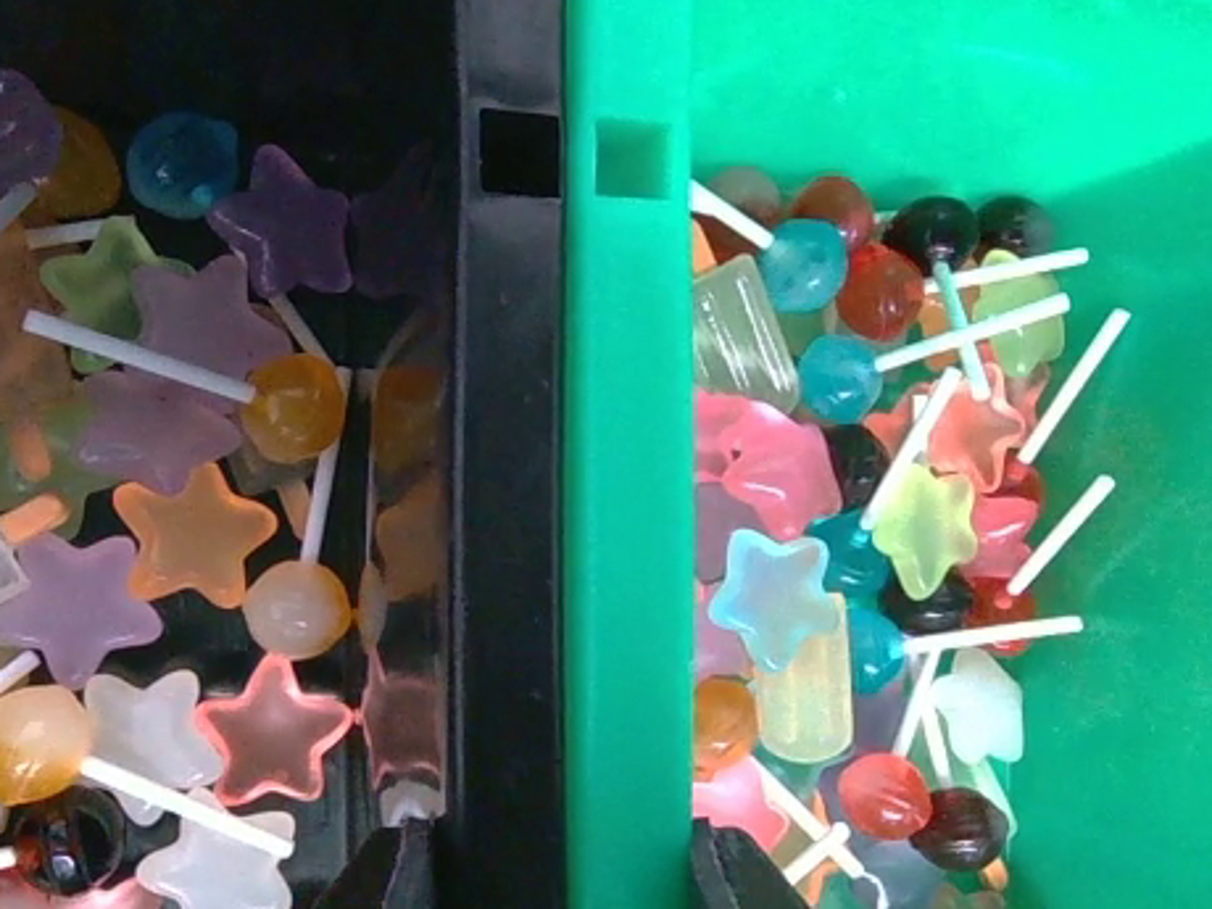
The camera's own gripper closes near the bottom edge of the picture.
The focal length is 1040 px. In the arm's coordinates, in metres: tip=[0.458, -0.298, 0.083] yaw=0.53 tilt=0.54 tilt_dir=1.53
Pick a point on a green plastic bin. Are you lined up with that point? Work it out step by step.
Green plastic bin: pixel (1152, 56)
Where the gripper would land: (562, 888)
Offset right in the picture ≈ 0.088 m
Offset up in the picture ≈ 0.095 m
Picture right, in the arm's axes = (cos(yaw), sin(yaw)) = (cos(0.53), sin(0.53)) = (0.863, 0.506)
Picture up, in the arm's axes = (-sin(yaw), cos(yaw)) = (-0.506, 0.863)
Move = offset right · picture right + offset up · picture up = 0.088 · (0.863, 0.506) + 0.095 · (-0.506, 0.863) = (0.028, 0.127) m
Target = tip + move = (0.458, -0.298) + (0.028, 0.127) = (0.486, -0.171) m
Distance to move = √(0.028² + 0.127²) = 0.130 m
Lined up (within 0.02 m)? 0.130 ≥ 0.02, so no
